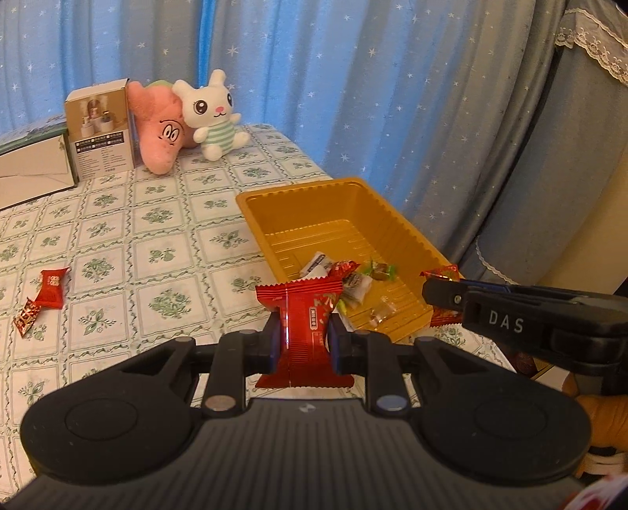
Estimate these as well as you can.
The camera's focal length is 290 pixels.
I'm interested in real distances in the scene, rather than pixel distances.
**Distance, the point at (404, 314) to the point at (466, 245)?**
Best guess: 1104 mm.

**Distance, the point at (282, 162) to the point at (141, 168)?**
Best guess: 307 mm.

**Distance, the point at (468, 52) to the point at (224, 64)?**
Best guess: 825 mm.

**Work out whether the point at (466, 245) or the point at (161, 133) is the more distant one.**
The point at (466, 245) sits farther back.

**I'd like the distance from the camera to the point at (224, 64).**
About 632 mm.

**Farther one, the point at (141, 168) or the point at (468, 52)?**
The point at (468, 52) is further away.

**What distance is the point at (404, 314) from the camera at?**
I'd say 357 mm.

